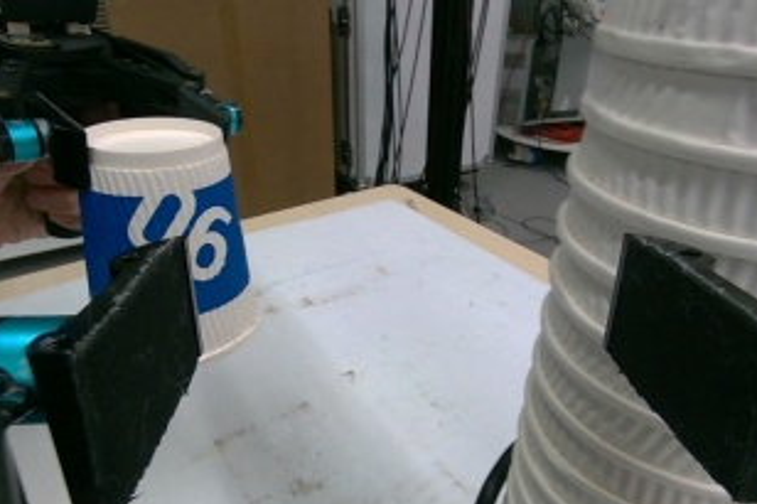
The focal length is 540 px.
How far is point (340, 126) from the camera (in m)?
2.24
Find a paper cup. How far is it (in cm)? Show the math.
Pixel: (160, 195)
Edge pixels: (88, 253), (240, 224)
Apparent span = √((240 - 88)² + (253 - 224)²) = 155 px
Actual span ≈ 6.2 cm
Depth = focal length · actual span / apparent span = 540 · 6.2 / 155 = 21.6 cm
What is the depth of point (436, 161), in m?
1.60
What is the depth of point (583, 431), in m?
0.13
